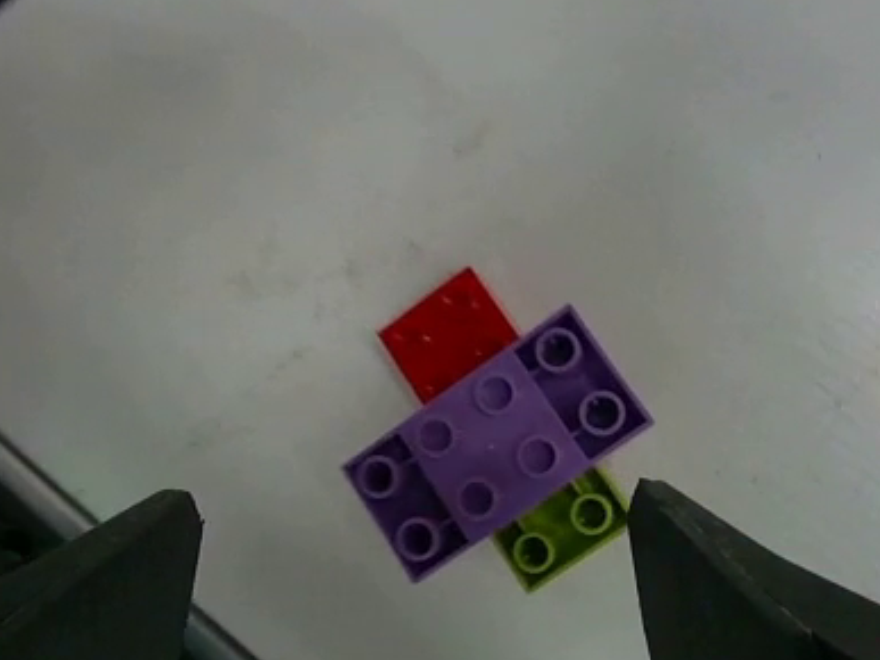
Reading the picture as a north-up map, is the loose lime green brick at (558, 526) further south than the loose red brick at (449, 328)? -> yes
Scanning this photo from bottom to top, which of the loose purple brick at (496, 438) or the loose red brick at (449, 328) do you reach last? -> the loose red brick
